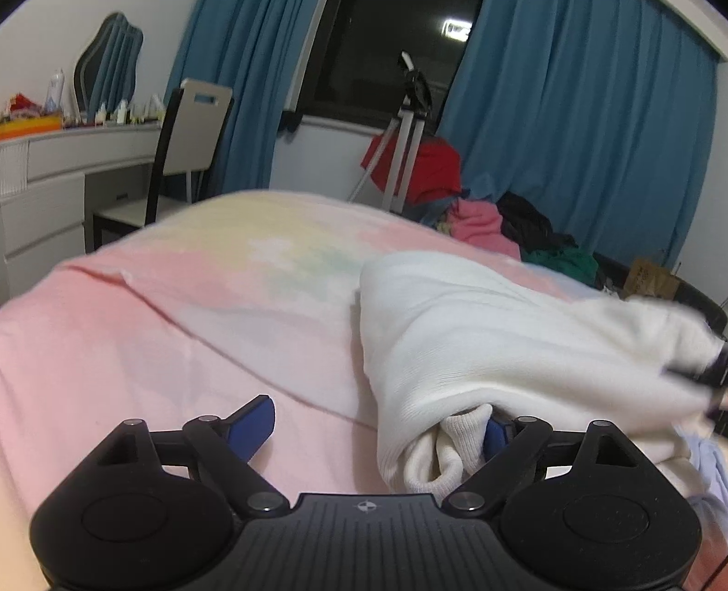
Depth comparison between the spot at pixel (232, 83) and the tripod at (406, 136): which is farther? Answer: spot at pixel (232, 83)
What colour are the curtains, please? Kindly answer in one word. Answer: Blue
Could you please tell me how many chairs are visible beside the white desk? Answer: One chair
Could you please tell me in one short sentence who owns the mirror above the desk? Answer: I'm sorry, but I can't tell who owns the mirror from the photo.
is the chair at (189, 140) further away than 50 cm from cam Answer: yes
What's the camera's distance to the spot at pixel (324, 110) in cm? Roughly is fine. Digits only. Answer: 164
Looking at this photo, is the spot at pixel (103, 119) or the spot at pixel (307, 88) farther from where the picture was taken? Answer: spot at pixel (307, 88)
